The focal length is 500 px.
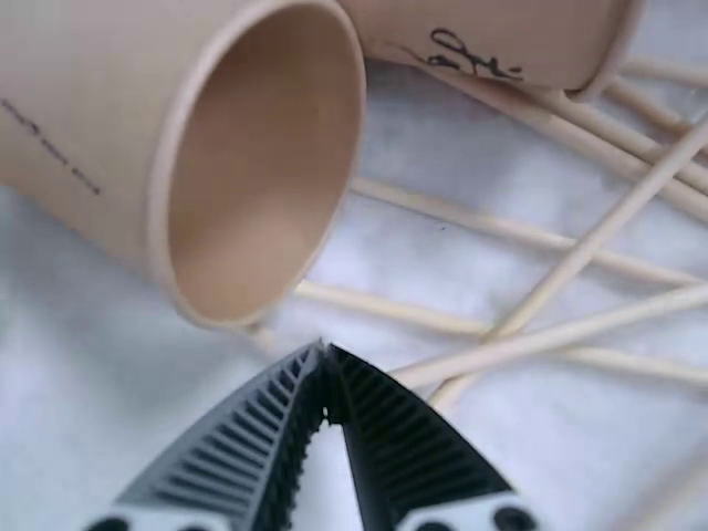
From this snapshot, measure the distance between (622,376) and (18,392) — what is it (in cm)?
16.7

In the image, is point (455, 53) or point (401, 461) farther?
point (455, 53)

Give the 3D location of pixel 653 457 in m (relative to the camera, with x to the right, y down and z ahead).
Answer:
(0.077, 0.049, 0.128)

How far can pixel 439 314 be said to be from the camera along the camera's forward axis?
0.14 metres

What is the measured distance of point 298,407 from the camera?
10.0 cm

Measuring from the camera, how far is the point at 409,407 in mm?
99

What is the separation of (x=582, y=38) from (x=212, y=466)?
10.3 cm

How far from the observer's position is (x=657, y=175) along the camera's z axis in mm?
140

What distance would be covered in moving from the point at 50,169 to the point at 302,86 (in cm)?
6.3

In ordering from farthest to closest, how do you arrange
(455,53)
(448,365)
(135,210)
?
(448,365) → (455,53) → (135,210)

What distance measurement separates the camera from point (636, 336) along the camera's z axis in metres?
0.13

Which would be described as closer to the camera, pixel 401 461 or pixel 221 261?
pixel 401 461

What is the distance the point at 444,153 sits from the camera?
0.480 ft

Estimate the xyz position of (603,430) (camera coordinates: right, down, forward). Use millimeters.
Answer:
(65, 43, 130)

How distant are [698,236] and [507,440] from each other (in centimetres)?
7.7

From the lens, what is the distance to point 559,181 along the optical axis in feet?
0.47

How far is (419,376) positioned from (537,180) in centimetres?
6.5

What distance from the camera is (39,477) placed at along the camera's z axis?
13.9cm

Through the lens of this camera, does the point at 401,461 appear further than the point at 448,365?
No

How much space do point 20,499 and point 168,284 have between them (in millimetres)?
100

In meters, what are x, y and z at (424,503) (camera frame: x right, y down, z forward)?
(0.011, 0.037, 0.077)

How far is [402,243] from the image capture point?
0.467ft

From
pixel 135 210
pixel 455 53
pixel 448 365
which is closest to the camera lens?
pixel 135 210
